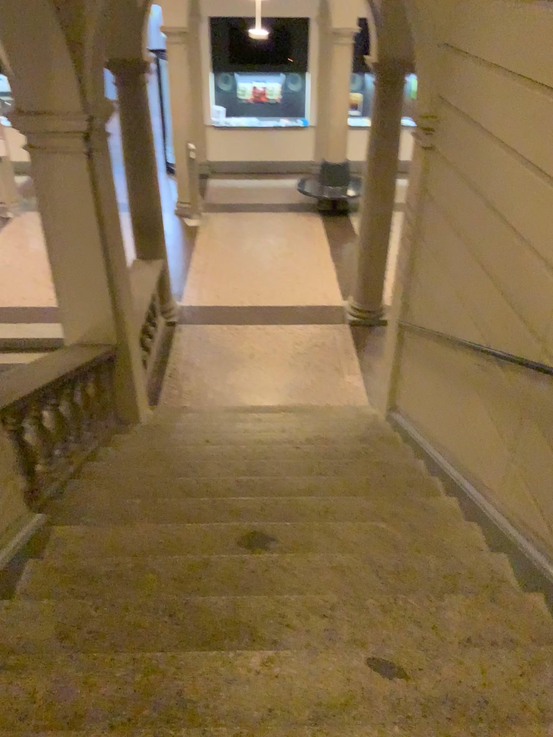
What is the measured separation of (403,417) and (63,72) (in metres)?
3.43

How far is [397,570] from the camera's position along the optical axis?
8.92 ft

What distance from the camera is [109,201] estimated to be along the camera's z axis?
14.9 ft

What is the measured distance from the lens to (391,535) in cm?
308

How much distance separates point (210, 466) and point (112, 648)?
81.0 inches

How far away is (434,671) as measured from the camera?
2061 mm

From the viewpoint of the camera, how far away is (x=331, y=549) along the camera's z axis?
2.92 m

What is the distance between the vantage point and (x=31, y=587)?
259 cm

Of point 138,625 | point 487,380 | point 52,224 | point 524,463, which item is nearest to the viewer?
point 138,625

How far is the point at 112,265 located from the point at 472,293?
2.70 meters

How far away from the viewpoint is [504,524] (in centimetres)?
283

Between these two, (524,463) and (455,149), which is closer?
(524,463)

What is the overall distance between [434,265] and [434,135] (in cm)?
85

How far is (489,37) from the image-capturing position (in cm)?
305

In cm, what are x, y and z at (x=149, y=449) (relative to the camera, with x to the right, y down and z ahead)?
(-94, 66, 459)

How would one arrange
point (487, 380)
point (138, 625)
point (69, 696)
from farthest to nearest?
point (487, 380)
point (138, 625)
point (69, 696)

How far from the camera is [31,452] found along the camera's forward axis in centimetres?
333

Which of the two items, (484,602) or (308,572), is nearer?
(484,602)

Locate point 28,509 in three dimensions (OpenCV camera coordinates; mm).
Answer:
(-1174, 710, 2920)

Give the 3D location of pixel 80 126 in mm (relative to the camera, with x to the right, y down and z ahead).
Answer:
(-1277, -1534, 4020)

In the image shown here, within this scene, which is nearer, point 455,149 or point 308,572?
point 308,572

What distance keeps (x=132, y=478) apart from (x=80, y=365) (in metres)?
0.81

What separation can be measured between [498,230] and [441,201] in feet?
3.30
